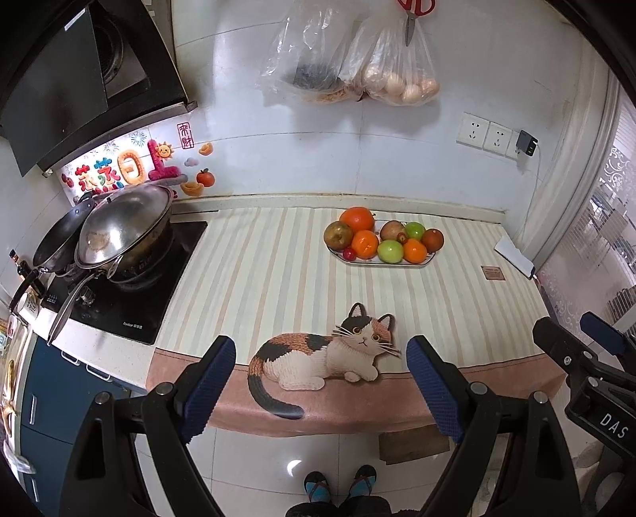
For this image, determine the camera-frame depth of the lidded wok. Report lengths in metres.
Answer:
Approximately 0.394 m.
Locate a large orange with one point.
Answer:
(356, 219)
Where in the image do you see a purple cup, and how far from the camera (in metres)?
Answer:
I can't find the purple cup in this picture.
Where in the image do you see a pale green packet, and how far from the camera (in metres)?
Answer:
There isn't a pale green packet in this view.
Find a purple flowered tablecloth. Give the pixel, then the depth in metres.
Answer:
I can't find the purple flowered tablecloth in this picture.
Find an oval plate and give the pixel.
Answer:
(401, 264)
